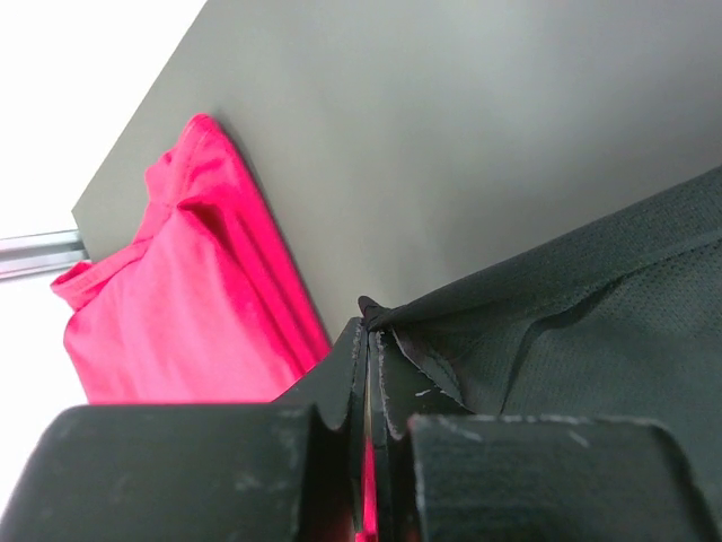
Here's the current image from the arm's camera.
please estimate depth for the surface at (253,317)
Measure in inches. It's roughly 8 in from the lens.
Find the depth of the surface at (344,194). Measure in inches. About 8 in.
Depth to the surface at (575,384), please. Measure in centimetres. 15 cm.
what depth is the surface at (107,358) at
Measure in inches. Maybe 12 in.
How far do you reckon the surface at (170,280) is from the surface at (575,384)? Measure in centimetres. Estimated: 19 cm.
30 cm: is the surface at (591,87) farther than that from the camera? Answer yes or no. No
